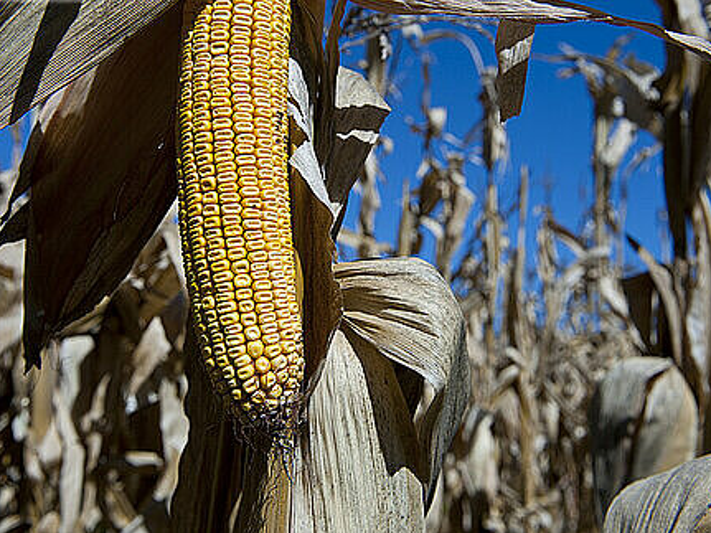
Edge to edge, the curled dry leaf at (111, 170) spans 63mm.
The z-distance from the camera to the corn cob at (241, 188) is 426mm.
